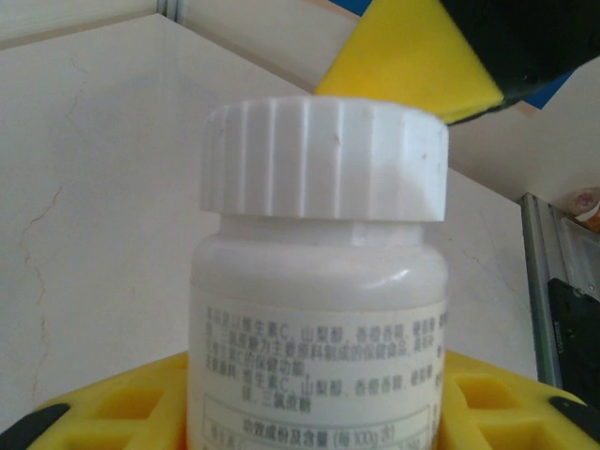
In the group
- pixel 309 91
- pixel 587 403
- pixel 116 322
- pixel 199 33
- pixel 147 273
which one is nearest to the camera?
pixel 116 322

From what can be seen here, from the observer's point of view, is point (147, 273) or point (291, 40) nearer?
point (147, 273)

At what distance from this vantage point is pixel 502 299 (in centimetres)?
42.8

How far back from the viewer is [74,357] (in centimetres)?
24.6

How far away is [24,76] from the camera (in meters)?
0.42

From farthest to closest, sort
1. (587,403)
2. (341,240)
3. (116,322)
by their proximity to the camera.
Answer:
(587,403) → (116,322) → (341,240)

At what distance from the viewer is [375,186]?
0.05m

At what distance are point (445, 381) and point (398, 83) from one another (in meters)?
0.08

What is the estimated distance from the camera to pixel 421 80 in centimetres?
11.2

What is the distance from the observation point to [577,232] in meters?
0.59

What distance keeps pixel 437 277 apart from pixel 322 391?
0.03 m

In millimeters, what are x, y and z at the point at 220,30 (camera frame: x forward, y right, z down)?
(676, -147, -358)

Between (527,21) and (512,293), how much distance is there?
1.315ft

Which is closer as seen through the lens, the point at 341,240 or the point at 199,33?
the point at 341,240

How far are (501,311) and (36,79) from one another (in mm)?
596

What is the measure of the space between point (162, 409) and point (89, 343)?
236 mm

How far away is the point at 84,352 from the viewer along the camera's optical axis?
25.0 cm

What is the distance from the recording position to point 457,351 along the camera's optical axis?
356 millimetres

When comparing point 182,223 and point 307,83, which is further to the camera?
point 307,83

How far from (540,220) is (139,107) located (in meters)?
0.61

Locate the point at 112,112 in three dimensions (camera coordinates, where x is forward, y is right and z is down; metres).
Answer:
(0.427, -0.219, -0.130)

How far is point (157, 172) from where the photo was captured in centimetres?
38.7

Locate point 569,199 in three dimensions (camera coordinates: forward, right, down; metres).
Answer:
(0.615, 0.453, -0.042)
